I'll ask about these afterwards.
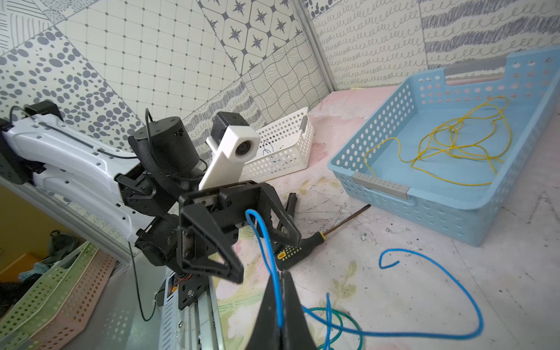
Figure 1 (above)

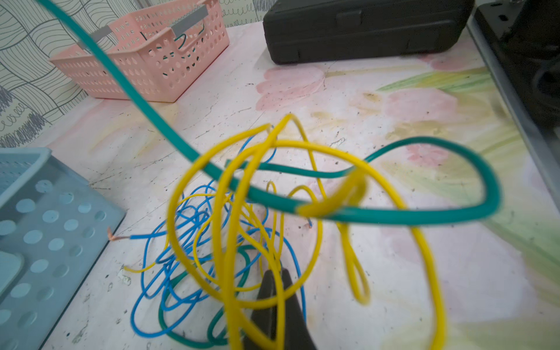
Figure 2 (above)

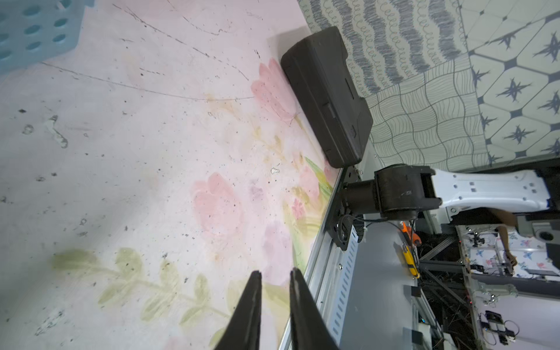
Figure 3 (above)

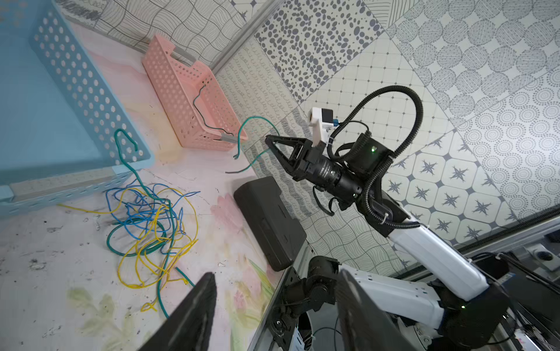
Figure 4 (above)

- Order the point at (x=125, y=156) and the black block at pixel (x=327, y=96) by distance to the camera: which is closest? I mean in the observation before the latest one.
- the point at (x=125, y=156)
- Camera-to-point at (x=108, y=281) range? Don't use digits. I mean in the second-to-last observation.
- one hundred thirty-nine millimetres
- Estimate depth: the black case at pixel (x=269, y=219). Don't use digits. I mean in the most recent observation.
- five hundred sixteen millimetres
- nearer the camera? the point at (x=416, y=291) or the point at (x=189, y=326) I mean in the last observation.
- the point at (x=189, y=326)
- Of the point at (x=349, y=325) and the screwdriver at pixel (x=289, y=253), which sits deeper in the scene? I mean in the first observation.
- the screwdriver at pixel (x=289, y=253)
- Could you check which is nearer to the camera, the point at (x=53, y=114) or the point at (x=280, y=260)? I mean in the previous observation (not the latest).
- the point at (x=53, y=114)
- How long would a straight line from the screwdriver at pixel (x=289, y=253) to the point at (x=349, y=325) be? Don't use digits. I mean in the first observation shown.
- one hundred twenty-three millimetres
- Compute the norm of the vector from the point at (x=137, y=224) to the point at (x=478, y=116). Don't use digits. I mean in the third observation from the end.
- three hundred twenty-four millimetres
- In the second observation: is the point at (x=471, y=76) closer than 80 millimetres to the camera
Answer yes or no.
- no
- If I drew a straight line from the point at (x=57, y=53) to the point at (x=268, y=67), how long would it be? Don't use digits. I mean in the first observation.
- six hundred millimetres
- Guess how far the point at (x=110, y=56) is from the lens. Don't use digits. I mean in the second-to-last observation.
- one hundred sixty-six millimetres
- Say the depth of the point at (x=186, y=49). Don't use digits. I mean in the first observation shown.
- six hundred twenty-four millimetres
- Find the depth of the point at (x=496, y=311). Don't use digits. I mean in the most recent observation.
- three hundred thirty-nine millimetres
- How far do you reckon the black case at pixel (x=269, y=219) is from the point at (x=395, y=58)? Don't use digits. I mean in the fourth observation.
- six hundred three millimetres
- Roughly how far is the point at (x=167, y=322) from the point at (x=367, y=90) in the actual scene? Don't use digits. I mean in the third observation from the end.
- two hundred seventy-one millimetres
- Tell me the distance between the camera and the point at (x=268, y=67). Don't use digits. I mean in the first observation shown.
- seven hundred fifty-four millimetres
